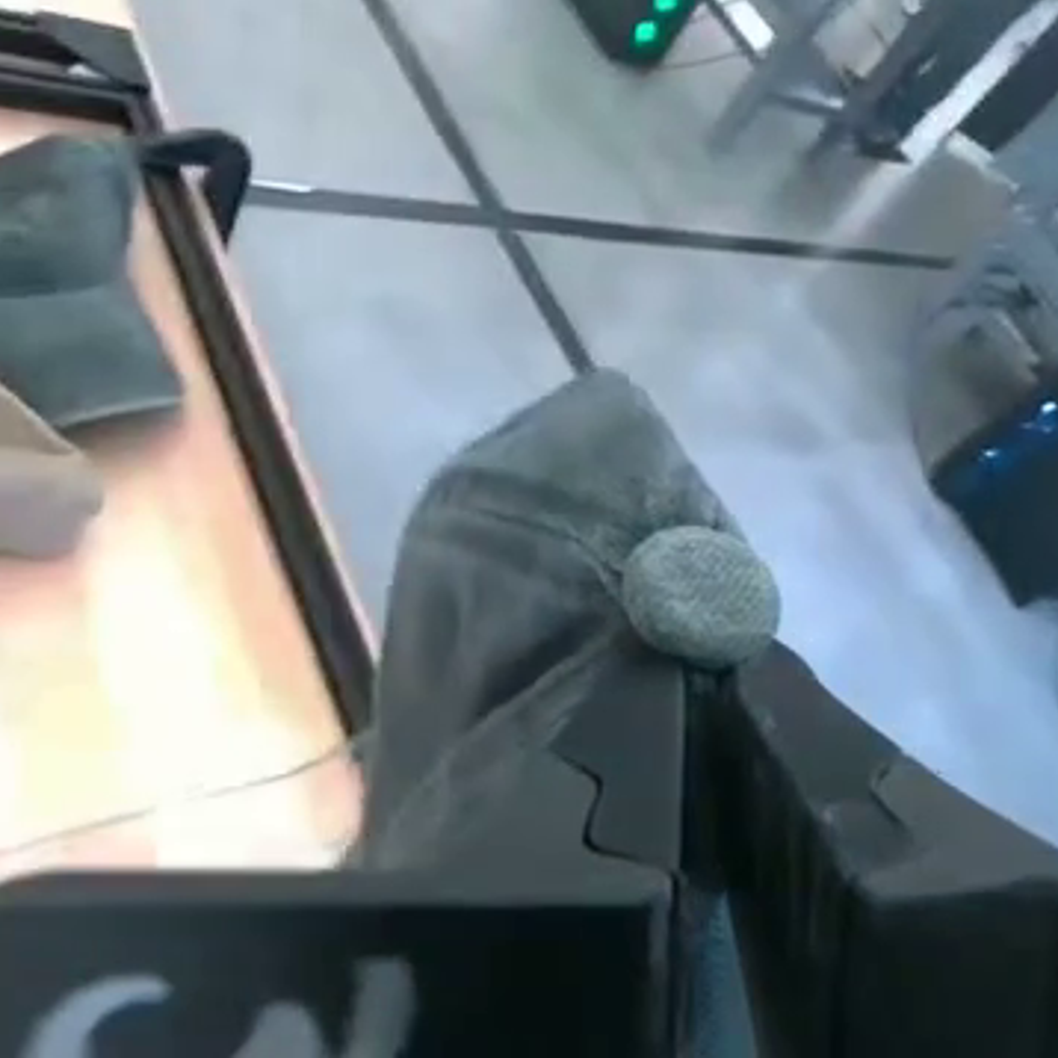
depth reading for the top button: 99 millimeters
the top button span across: 16 millimeters
